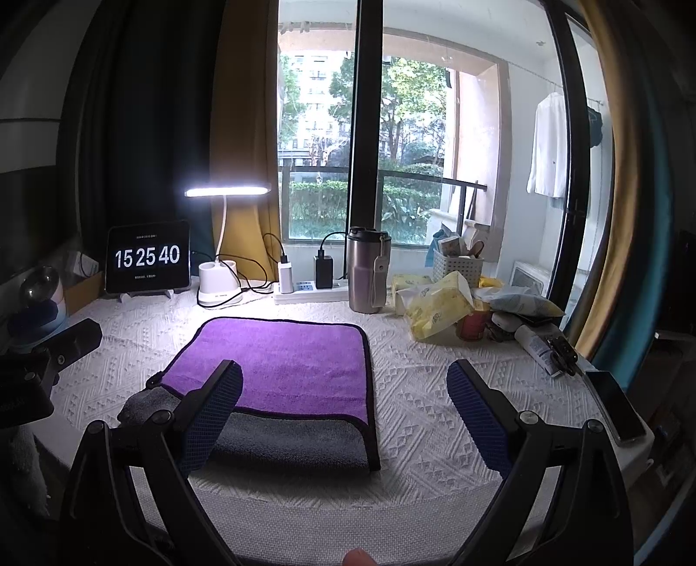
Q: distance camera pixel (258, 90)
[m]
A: ~0.441 meters
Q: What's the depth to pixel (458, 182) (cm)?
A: ~210.4 centimeters
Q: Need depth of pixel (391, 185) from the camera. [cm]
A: ~217.9 centimeters
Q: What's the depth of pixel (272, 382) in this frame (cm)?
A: ~33.2 centimeters
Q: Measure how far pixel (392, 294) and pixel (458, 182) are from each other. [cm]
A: ~197.5 centimeters
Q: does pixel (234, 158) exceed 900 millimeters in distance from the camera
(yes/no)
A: no
